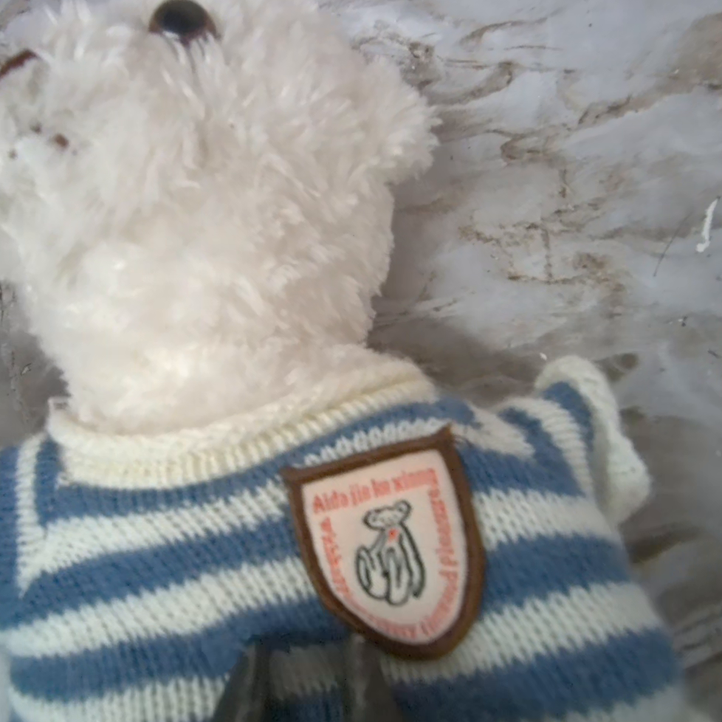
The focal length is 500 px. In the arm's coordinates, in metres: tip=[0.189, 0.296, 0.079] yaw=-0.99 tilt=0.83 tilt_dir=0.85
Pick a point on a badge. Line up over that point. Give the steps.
Badge: pixel (384, 548)
Where the gripper would land: (302, 664)
Error right in the image ~ 0.018 m
Error up in the image ~ 0.020 m
Image right, in the arm's axes = (cos(yaw), sin(yaw)) = (cos(-0.99), sin(-0.99)) = (0.549, -0.836)
Image up, in the arm's axes = (-sin(yaw), cos(yaw)) = (0.836, 0.549)
Move = error right * image right + error up * image up = 0.018 * (0.549, -0.836) + 0.020 * (0.836, 0.549) = (0.027, -0.004) m
New position = tip + move = (0.189, 0.296) + (0.027, -0.004) = (0.216, 0.292) m
Distance to move = sqrt(0.027**2 + (-0.004)**2) = 0.027 m
Lined up before the move (within 0.02 m)? 0.027 >= 0.02, so no
